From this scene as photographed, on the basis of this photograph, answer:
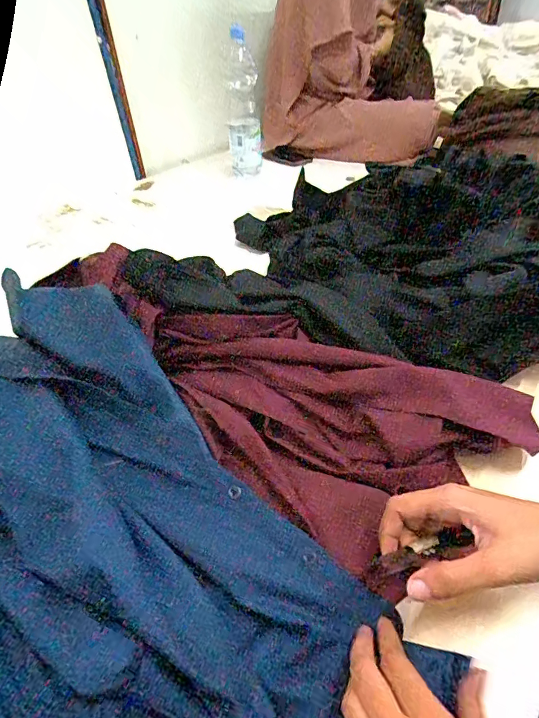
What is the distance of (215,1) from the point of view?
102.0 cm

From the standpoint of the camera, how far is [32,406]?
44.2 cm

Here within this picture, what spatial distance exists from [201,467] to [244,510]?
56 mm

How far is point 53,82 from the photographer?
1.07 meters

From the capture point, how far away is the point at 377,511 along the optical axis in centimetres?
37.0

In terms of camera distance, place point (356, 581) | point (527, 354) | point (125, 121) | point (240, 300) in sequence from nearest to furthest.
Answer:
point (356, 581)
point (240, 300)
point (527, 354)
point (125, 121)

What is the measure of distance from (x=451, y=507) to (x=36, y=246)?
0.94 metres

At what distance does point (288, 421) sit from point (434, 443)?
5.49 inches

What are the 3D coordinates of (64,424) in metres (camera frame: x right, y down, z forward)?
(-0.202, 0.065, 0.423)

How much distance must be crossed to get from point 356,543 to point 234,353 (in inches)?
8.85

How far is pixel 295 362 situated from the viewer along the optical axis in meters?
0.46

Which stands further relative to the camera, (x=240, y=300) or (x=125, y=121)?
(x=125, y=121)

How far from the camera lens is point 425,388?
0.42m

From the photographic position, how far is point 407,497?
318 millimetres

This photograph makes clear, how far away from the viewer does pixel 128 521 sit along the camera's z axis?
0.36 meters

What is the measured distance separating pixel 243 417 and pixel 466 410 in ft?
0.71

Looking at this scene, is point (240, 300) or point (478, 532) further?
point (240, 300)

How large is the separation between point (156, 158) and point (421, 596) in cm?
148.3

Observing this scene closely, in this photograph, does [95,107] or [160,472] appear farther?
[95,107]

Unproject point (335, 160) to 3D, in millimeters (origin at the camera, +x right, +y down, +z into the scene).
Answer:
(190, -568, 1223)

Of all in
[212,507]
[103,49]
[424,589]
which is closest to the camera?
[424,589]

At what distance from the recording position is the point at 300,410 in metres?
0.43

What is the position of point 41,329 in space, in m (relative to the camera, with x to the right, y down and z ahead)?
(-0.271, -0.035, 0.509)
